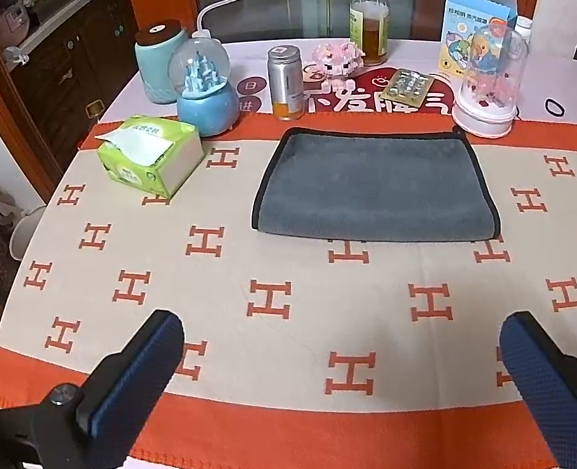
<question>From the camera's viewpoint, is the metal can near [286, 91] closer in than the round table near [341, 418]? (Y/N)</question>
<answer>N</answer>
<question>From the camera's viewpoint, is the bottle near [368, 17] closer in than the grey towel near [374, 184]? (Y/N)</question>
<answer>N</answer>
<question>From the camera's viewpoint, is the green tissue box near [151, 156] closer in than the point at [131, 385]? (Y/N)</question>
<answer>N</answer>
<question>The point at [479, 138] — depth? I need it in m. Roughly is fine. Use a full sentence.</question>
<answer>In this image, the depth of the point at [479, 138] is roughly 0.52 m.</answer>
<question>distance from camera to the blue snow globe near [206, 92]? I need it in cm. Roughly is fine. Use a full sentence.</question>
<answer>Along the camera's viewing axis, the blue snow globe near [206, 92] is 53 cm out.</answer>
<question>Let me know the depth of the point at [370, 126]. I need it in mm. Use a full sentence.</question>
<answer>From where the picture was taken, the point at [370, 126] is about 560 mm away.</answer>
